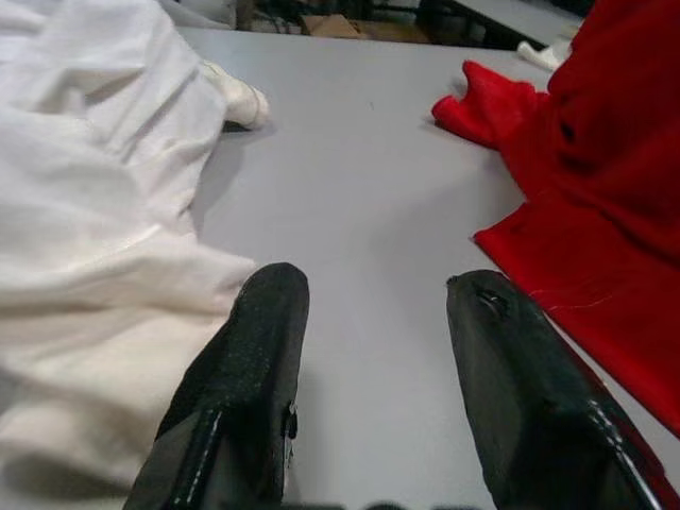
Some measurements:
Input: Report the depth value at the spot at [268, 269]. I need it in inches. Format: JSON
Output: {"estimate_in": 3.6}
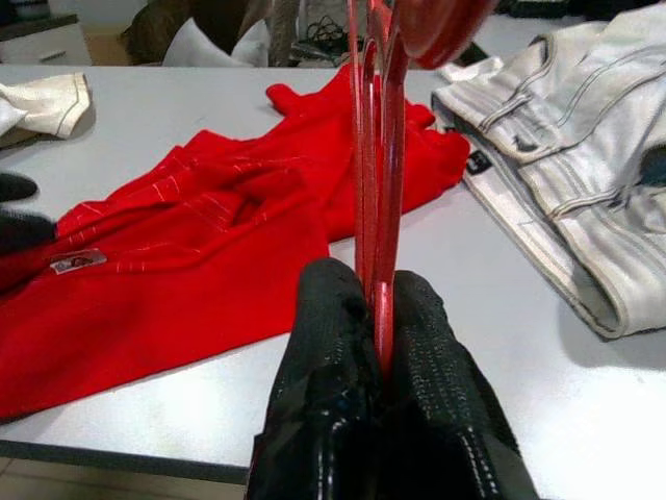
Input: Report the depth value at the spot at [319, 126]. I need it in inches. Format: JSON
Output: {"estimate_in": 16.6}
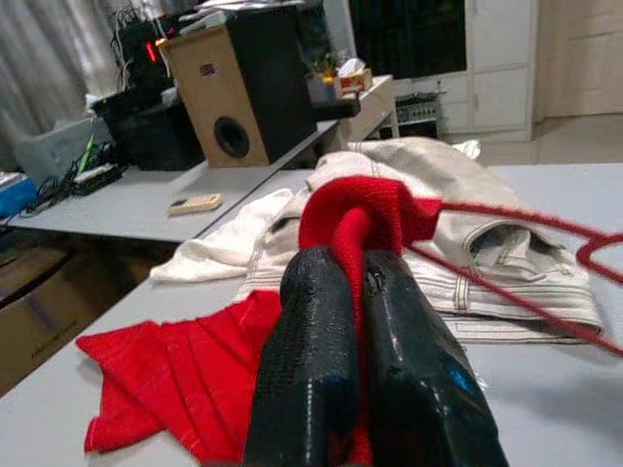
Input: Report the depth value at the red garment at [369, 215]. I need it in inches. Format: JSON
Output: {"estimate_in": 3.7}
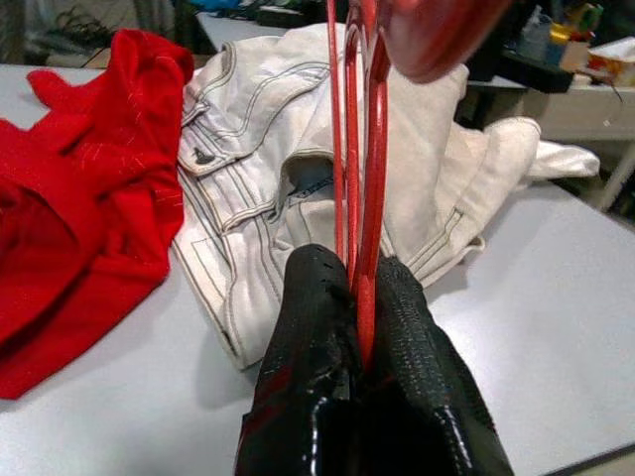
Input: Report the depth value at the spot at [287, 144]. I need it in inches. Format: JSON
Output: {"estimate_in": 13.3}
